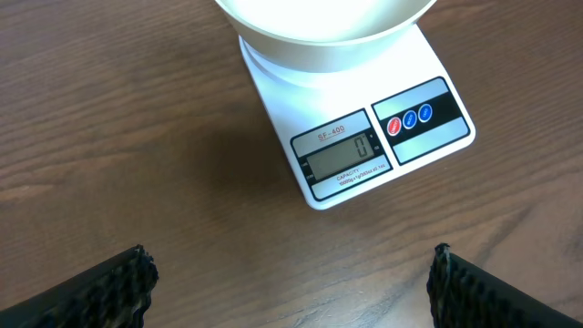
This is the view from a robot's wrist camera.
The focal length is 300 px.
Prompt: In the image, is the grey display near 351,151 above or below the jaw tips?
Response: Above.

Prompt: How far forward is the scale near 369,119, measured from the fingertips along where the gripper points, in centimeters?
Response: 16 cm.

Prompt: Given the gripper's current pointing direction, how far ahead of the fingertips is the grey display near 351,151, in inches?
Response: 6 in.

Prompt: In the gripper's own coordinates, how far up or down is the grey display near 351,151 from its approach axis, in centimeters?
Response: Down 2 cm.

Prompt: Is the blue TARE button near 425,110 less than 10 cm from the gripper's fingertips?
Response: Nope.

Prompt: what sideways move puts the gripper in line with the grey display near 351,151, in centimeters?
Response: Right 5 cm.

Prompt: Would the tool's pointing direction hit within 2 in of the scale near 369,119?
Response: Nope.

